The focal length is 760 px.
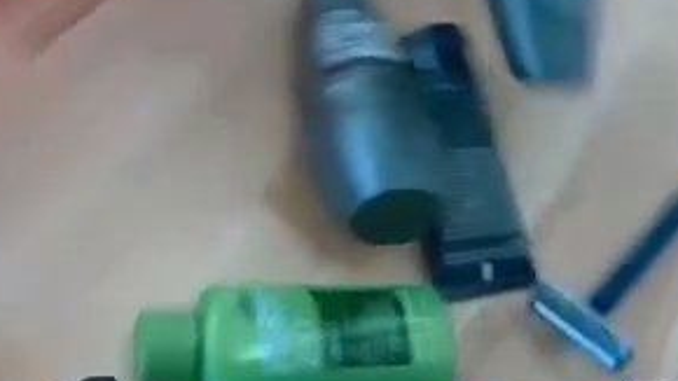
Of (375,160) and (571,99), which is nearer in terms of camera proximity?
(375,160)

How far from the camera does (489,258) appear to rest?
277mm

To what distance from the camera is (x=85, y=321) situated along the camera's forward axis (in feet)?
0.741

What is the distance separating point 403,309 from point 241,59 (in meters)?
0.117

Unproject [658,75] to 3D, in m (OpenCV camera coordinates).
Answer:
(0.150, -0.053, 0.371)

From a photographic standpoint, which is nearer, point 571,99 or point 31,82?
point 31,82

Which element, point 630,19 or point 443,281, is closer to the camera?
point 443,281

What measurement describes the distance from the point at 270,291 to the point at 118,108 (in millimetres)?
88

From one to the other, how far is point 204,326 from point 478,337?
0.349 ft

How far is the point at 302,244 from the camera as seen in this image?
0.264 m

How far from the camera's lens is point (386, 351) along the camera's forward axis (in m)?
0.229

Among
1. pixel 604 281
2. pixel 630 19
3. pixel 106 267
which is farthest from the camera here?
pixel 630 19

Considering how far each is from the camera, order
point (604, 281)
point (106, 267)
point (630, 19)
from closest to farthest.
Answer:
point (106, 267) < point (604, 281) < point (630, 19)

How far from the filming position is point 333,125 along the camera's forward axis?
25.3 cm

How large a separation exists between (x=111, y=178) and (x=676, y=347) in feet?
0.740

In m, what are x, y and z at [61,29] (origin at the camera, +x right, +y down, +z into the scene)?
(-0.098, -0.056, 0.271)

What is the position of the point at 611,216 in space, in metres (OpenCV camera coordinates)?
(0.113, 0.011, 0.320)

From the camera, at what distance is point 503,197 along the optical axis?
28.6 cm

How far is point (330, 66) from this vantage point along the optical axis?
265mm

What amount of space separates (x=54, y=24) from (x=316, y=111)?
0.098 meters

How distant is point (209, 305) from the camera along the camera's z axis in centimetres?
21.8

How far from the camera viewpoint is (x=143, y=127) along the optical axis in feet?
0.866

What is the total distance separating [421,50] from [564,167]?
82 mm
